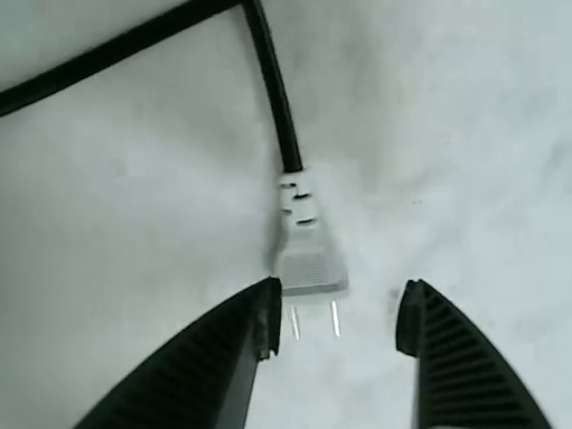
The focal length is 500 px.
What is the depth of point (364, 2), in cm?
12.5
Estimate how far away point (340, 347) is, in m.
0.172
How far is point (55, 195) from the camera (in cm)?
14.9
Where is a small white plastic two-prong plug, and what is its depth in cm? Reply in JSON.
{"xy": [310, 269], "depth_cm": 15.6}
